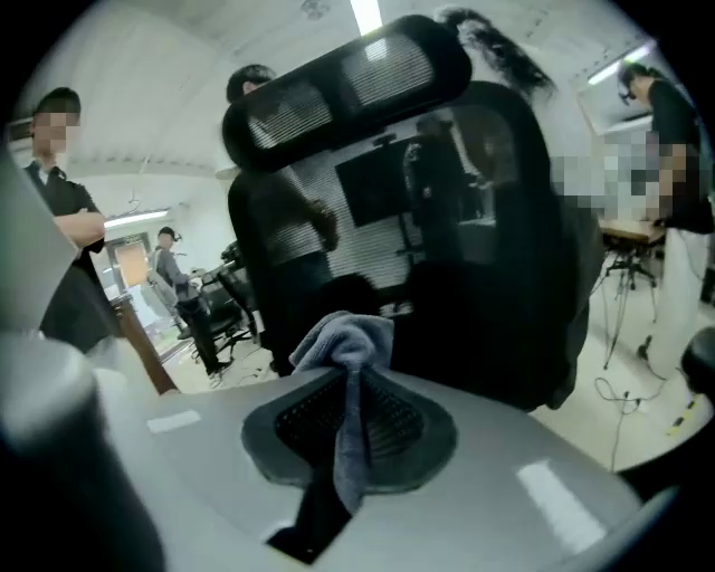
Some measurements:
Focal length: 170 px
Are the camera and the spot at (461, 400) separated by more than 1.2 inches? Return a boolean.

true

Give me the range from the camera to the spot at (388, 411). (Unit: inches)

2.9 inches

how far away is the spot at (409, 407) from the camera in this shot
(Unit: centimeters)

6.0 centimeters

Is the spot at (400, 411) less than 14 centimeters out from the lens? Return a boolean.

true

